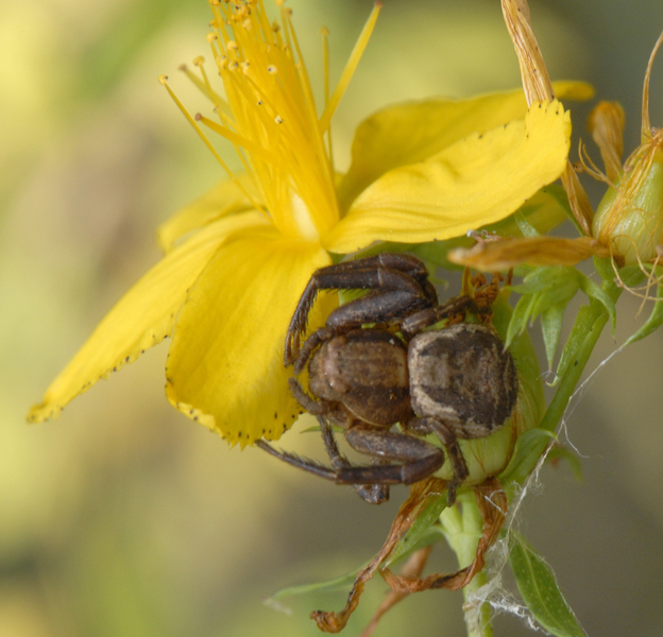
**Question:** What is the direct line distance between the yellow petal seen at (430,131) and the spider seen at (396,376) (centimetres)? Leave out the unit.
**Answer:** 1.2

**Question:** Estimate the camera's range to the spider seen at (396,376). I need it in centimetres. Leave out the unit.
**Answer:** 3.2

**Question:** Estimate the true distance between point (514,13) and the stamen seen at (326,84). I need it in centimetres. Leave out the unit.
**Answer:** 0.9

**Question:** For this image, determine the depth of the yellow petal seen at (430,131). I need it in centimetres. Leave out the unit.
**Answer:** 4.0

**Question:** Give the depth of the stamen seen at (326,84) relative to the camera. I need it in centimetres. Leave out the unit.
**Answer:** 3.8

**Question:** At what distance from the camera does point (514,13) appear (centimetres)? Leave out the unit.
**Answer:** 3.2

